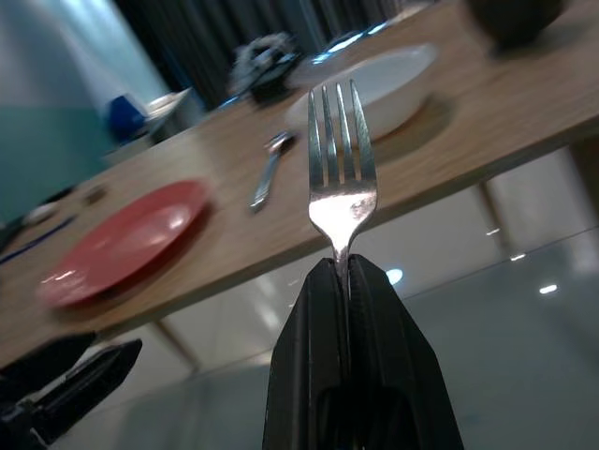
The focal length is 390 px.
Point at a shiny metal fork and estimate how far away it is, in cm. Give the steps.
Location: (342, 203)
Opposite edges: (310, 190), (376, 190)
Apparent size = 376 - 310 = 66 px
Actual size ≈ 2.2 cm
Distance from the camera = focal length · actual size / apparent size = 390 · 2.2 / 66 = 13.0 cm
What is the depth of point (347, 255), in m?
0.107
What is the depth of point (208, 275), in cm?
33.4
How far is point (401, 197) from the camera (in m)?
0.297
